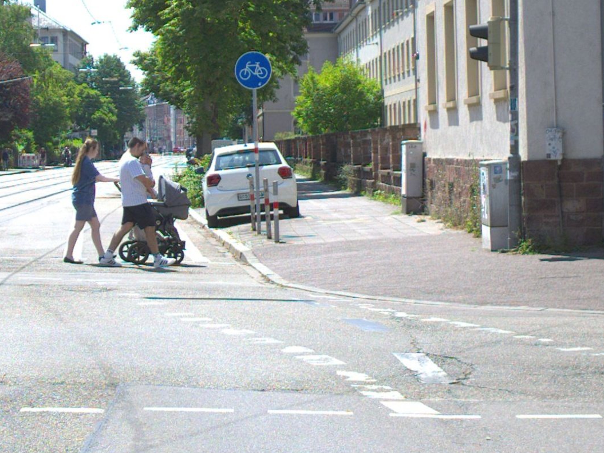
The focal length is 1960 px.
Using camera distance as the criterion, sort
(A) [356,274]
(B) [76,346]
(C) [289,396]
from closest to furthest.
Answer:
(C) [289,396], (B) [76,346], (A) [356,274]

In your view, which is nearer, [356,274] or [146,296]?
[146,296]

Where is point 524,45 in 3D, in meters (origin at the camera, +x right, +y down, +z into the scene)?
(2.77, -2.25, 24.62)

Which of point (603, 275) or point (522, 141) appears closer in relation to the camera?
point (603, 275)

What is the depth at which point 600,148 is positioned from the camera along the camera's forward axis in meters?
23.2

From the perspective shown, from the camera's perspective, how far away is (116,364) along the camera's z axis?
43.9 feet

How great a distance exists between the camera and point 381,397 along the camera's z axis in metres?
12.2

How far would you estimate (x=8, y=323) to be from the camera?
54.7 ft

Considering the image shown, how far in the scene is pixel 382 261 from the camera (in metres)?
24.5

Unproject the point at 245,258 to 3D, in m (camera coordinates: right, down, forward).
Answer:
(-0.79, 0.44, 27.36)

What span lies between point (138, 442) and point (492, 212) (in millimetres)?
17467

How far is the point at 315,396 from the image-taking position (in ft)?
39.8

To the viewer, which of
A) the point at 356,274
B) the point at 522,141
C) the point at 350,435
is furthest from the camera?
the point at 522,141

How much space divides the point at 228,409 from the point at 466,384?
6.75 ft

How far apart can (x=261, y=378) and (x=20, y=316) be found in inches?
191

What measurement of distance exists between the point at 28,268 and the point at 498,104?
7247mm

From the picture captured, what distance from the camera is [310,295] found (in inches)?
808

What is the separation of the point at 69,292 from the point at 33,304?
5.14ft

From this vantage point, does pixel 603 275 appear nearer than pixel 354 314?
No

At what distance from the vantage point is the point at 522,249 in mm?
23837

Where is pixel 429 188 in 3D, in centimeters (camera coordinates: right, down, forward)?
(223, -68, 3476)

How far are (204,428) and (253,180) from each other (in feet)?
81.9

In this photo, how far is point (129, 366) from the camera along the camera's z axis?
524 inches
